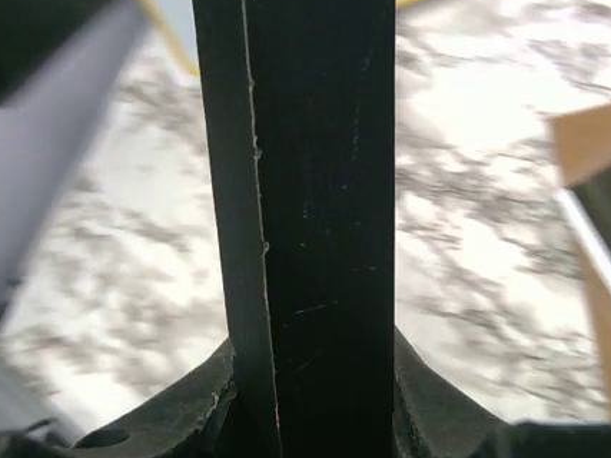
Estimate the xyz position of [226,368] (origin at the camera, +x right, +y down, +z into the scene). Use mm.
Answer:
(-14, 26, 105)

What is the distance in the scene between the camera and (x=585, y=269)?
42.0 cm

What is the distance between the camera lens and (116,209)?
2.088 feet

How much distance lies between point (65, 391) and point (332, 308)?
24.63 inches

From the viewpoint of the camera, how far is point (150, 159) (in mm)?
630

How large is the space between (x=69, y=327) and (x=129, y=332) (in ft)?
0.277

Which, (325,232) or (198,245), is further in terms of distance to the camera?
(198,245)

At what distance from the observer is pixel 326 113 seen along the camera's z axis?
6.8 centimetres

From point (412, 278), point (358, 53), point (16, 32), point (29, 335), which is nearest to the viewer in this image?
point (358, 53)

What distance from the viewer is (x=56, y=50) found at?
0.226 metres

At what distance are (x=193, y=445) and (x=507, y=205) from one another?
0.427 metres

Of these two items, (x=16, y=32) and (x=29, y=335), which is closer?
(x=16, y=32)

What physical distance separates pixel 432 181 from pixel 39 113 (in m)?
0.454

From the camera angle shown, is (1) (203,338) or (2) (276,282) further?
(1) (203,338)

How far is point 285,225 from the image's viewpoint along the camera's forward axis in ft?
0.234

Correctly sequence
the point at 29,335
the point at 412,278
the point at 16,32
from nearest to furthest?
the point at 16,32
the point at 412,278
the point at 29,335

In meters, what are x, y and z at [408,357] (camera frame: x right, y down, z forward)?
(0.020, 0.025, 0.108)

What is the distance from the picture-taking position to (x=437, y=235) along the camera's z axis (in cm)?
47.8

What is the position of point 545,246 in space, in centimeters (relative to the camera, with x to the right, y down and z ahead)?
(19.4, 1.4, 43.7)

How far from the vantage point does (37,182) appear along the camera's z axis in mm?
696

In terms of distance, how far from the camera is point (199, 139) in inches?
23.89

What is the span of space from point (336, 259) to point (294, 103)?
2.1cm

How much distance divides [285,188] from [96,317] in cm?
60.1
